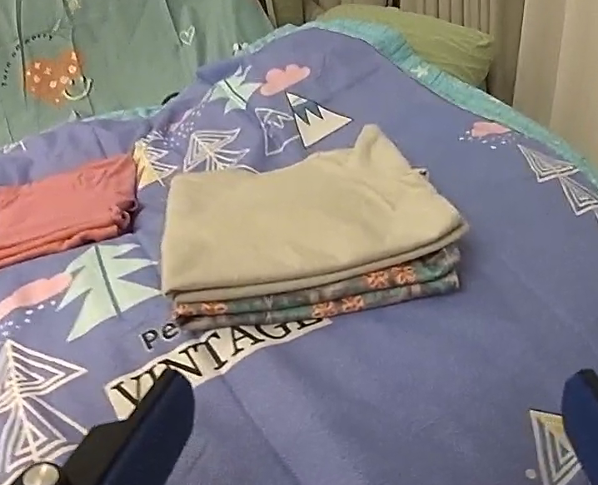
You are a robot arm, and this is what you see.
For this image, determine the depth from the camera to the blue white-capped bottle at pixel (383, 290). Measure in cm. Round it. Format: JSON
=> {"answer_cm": null}
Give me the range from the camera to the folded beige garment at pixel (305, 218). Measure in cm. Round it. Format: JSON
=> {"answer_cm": 40}
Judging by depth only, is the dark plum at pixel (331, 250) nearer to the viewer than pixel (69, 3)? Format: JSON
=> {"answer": null}
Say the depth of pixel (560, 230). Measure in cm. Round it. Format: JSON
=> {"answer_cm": 48}
